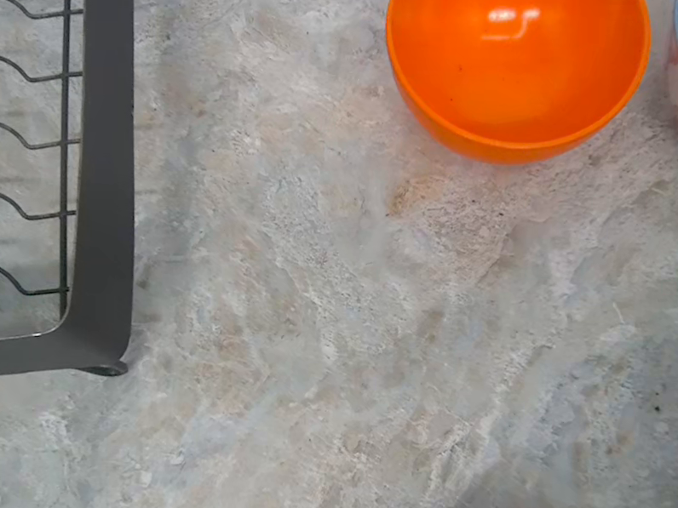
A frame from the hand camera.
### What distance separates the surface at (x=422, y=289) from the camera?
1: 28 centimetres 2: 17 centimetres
1

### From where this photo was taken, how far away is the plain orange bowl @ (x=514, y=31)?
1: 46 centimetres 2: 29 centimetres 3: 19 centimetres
2

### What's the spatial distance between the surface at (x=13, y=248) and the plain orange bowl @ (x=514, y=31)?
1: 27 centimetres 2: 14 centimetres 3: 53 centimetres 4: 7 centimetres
1

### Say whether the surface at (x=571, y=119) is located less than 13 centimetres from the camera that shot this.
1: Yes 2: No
2

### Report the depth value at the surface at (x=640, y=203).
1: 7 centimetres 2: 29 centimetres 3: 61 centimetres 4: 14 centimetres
2

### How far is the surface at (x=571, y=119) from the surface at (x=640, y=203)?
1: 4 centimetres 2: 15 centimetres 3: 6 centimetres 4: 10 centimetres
3

